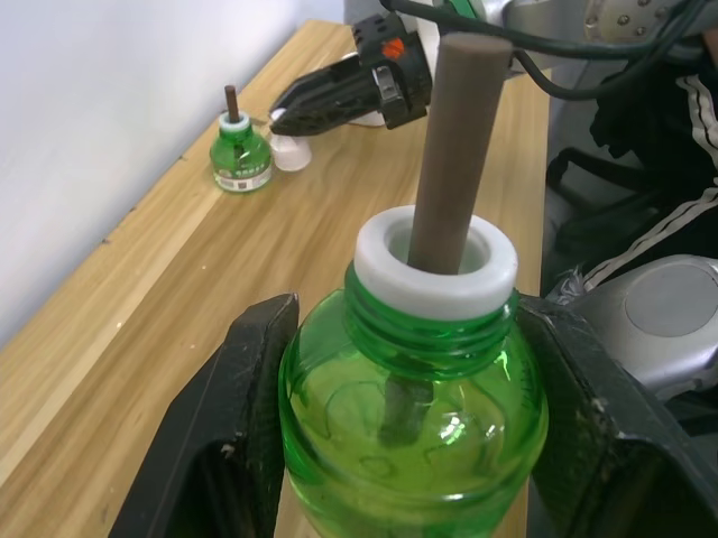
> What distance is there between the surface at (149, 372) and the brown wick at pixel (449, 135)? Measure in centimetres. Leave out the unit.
23.1
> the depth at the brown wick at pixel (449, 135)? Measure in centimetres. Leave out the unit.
5.5
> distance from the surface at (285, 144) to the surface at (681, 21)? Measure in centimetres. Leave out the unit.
24.8
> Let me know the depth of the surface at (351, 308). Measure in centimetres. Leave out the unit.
6.7
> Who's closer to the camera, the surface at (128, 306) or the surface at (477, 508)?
surface at (477, 508)
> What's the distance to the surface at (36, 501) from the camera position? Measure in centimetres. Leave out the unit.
19.7
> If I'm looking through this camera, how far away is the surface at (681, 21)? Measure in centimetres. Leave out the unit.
22.9
